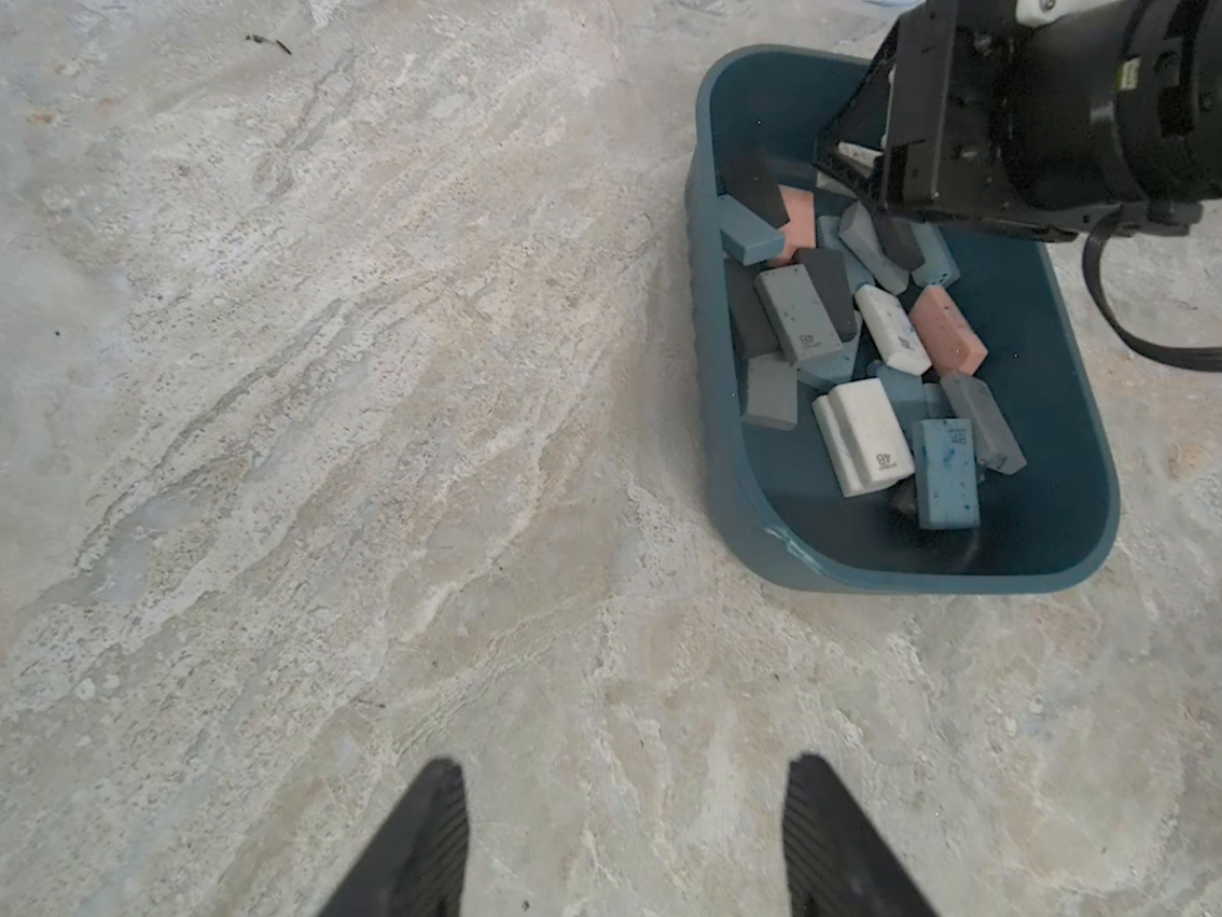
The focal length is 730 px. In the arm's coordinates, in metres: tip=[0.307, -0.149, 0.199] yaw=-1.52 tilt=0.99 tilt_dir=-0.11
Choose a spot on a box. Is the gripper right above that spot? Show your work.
Box: at (933, 580)
Where the gripper would land: (510, 793)
Offset right in the picture ≈ 0.134 m
Offset up in the picture ≈ 0.059 m
Picture right, in the arm's axes = (cos(yaw), sin(yaw)) = (cos(-1.52), sin(-1.52)) = (0.051, -0.999)
Picture up, in the arm's axes = (-sin(yaw), cos(yaw)) = (0.999, 0.051)
Move = offset right * picture right + offset up * picture up = 0.134 * (0.051, -0.999) + 0.059 * (0.999, 0.051) = (0.066, -0.131) m
Target = tip + move = (0.307, -0.149) + (0.066, -0.131) = (0.373, -0.280) m
Length of the move = sqrt(0.066^2 + (-0.131)^2) = 0.147 m
Lined up (within 0.02 m)? 0.147 >= 0.02, so no
